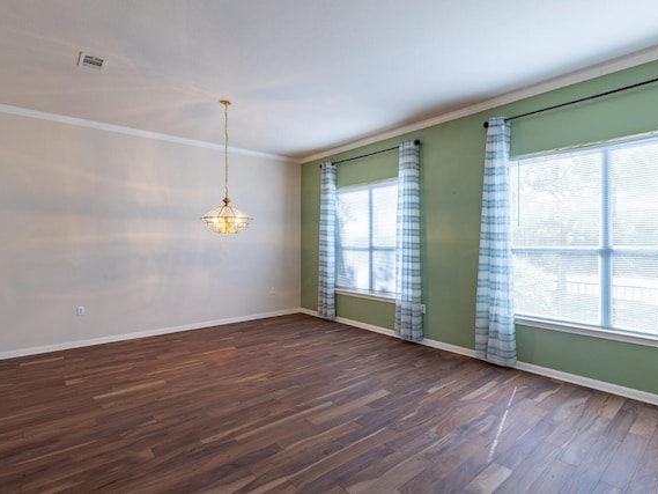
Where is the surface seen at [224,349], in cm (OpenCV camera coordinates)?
(-131, 130, 428)

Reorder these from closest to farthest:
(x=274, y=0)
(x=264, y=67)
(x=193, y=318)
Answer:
(x=274, y=0), (x=264, y=67), (x=193, y=318)

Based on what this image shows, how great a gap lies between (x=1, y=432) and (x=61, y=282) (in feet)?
7.58

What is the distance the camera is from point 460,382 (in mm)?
3258

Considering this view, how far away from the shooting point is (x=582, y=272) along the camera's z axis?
3216mm

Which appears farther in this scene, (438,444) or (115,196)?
(115,196)

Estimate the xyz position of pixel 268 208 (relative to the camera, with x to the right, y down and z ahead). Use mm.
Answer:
(-1089, -693, 6163)

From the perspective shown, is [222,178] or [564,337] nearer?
[564,337]

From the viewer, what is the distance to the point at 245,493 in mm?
1826

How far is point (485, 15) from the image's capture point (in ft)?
7.78

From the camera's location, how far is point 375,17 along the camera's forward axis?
2.39m

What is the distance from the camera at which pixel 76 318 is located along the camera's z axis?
14.4 ft

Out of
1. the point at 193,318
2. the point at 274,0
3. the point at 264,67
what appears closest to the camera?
the point at 274,0

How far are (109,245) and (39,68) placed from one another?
225 cm

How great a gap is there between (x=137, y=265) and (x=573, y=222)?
537 cm

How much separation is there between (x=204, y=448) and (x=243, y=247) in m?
3.90

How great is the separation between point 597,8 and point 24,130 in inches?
228

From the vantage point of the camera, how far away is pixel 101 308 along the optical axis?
4.56 m

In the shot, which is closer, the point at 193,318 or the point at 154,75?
the point at 154,75

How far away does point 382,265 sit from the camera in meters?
5.16

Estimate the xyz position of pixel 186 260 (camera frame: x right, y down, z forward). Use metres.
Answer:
(-2.20, 0.22, 5.26)

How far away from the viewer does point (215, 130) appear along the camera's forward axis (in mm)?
4815

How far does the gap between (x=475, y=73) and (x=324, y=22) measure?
5.32 feet
